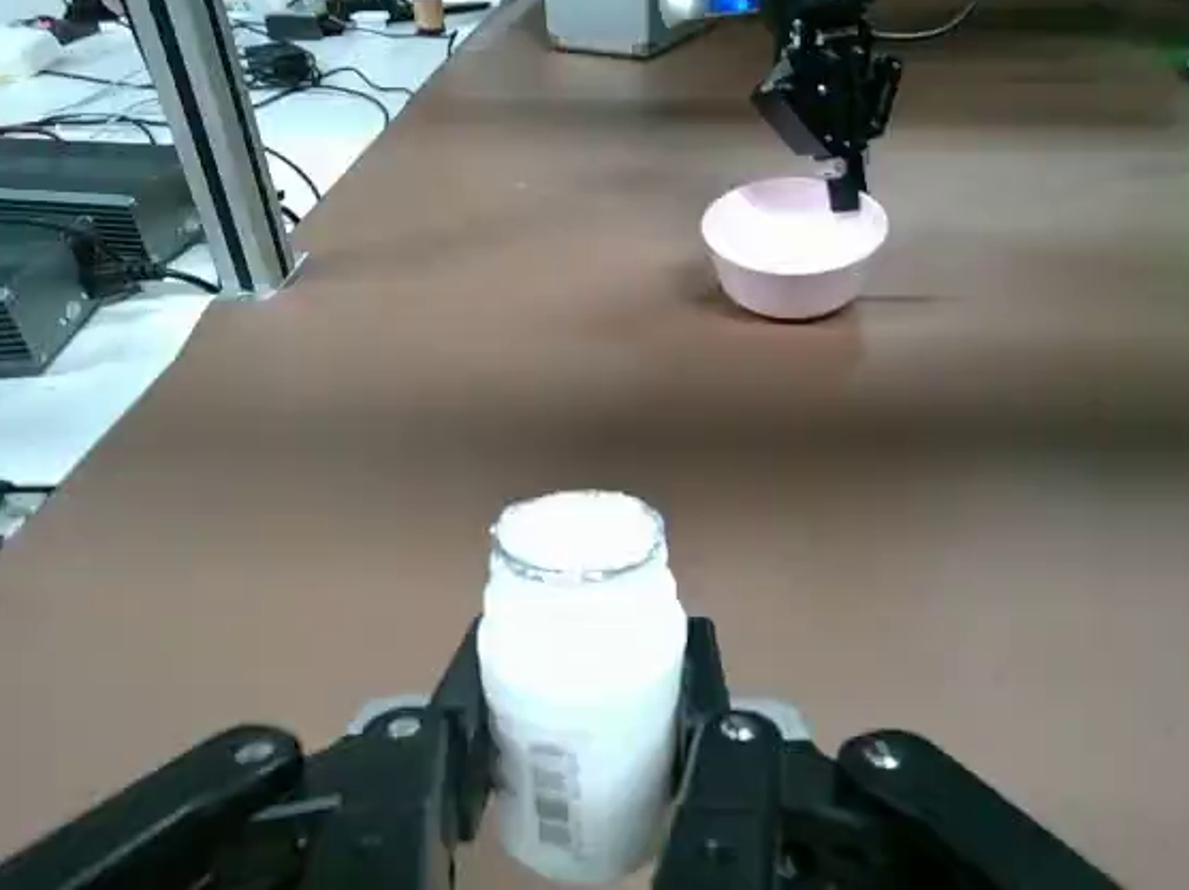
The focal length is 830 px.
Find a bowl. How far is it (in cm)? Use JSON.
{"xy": [790, 259], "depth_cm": 53.2}
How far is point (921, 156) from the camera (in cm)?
78.9
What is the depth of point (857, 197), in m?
0.554
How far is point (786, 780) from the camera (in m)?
0.102
